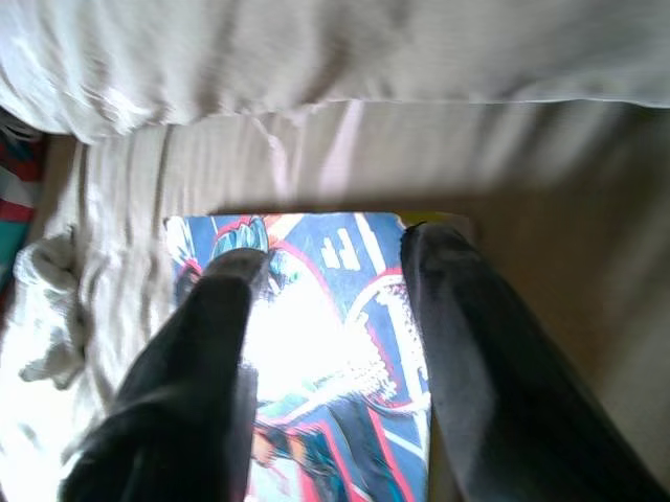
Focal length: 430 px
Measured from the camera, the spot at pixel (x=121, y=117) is 285 mm away.
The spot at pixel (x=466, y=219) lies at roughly 132 mm from the camera.
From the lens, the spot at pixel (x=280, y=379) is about 195 mm away.
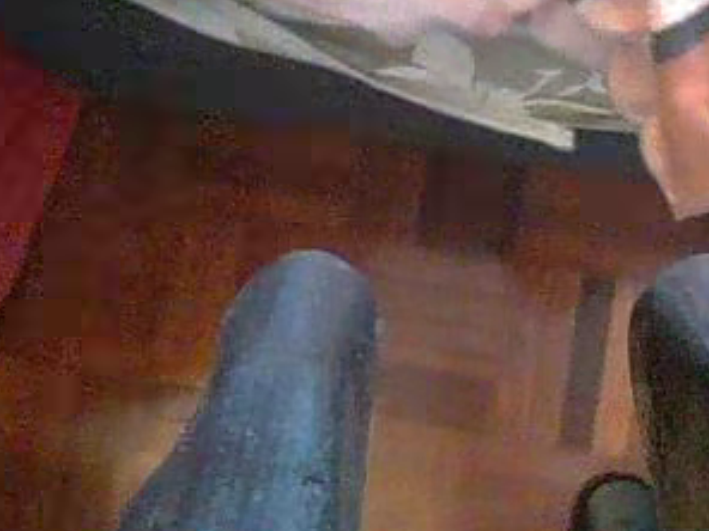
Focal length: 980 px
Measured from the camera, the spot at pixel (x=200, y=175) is 740 mm away.
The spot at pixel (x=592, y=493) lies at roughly 656 mm from the camera.
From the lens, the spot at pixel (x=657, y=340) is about 92 mm away.
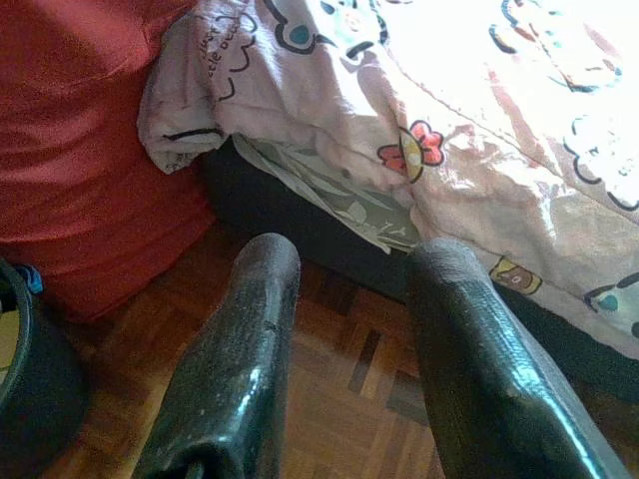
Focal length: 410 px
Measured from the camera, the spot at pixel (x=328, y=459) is 665 mm away.
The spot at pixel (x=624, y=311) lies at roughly 501 mm from the camera.
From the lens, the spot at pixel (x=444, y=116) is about 482 mm away.
